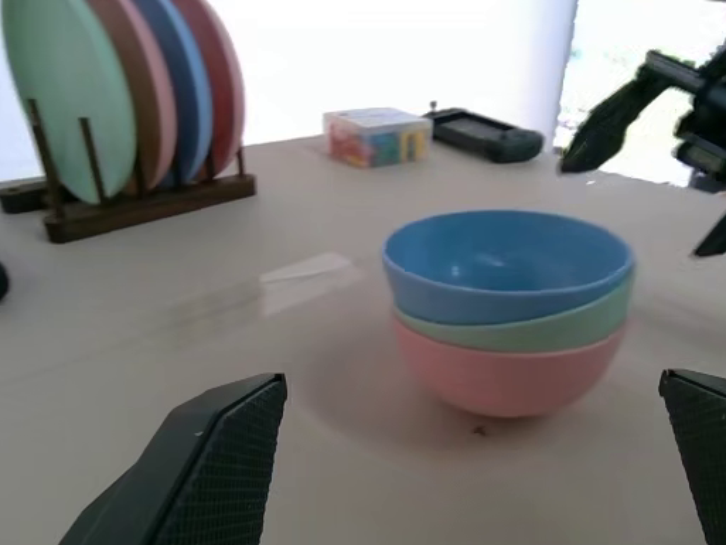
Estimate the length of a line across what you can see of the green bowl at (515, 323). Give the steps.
True size: about 9.8 cm
Endpoints: (429, 337), (629, 306)
Size in pixels = sqrt((629 - 429)^2 + (337 - 306)^2) = 202 px
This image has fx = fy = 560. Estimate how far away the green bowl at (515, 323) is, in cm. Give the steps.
Depth = focal length * true size / size in pixels = 560 * 9.8 / 202 = 27.2 cm
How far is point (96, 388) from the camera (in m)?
0.305
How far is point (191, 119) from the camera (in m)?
0.513
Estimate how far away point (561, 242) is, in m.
0.318
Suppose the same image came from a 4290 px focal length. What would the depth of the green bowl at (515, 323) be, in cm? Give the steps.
Depth = focal length * true size / size in pixels = 4290 * 9.8 / 202 = 208.1 cm
